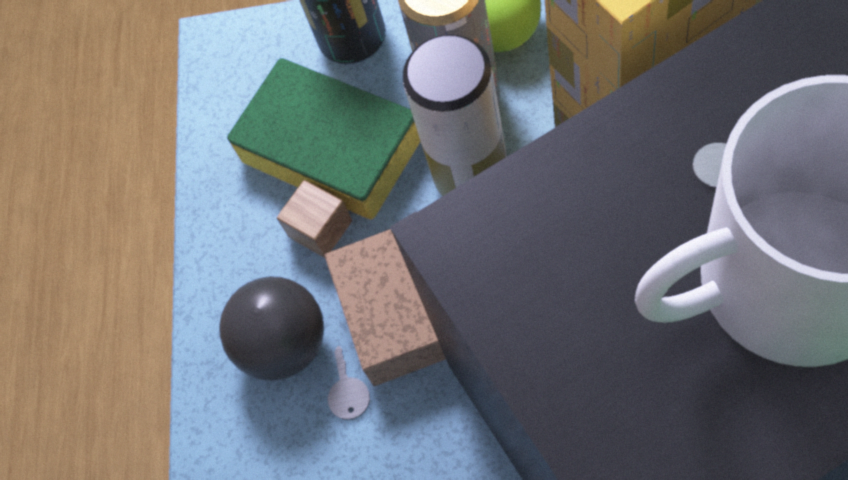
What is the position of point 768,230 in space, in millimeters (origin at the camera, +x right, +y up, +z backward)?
(150, 4, -469)

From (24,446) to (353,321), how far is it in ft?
4.08

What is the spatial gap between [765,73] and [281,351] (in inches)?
12.86

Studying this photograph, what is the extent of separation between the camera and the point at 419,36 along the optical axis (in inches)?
26.26

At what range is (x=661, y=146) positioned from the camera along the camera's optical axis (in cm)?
49.8

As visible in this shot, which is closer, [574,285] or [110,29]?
[574,285]

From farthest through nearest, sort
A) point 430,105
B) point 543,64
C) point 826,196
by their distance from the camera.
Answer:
point 543,64
point 430,105
point 826,196

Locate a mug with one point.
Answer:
(790, 216)

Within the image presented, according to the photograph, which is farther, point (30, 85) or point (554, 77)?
point (30, 85)

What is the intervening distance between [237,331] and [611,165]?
0.899 feet

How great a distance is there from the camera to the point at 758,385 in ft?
1.46

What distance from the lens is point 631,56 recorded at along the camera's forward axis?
55.0cm

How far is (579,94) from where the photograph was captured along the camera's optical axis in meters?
0.63

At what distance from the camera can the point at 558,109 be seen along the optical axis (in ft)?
2.22

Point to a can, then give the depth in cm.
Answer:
(454, 108), 62.2 cm

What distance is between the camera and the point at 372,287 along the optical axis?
686mm

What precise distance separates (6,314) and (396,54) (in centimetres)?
127.2

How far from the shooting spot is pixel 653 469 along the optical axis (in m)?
0.44

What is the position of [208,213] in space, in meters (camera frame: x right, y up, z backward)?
(-0.154, 0.019, -0.770)
